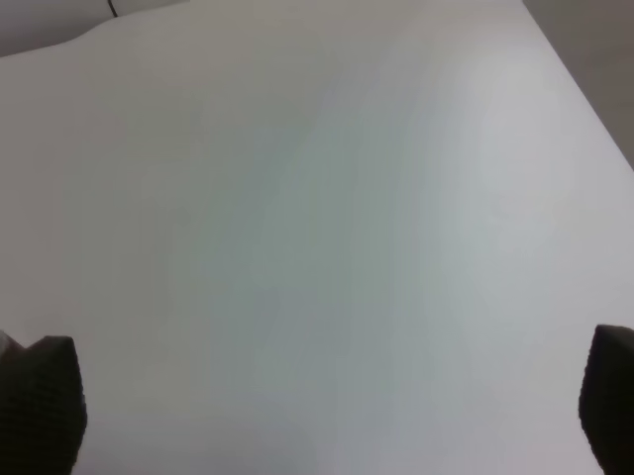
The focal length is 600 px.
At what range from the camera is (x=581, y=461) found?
31.2 cm
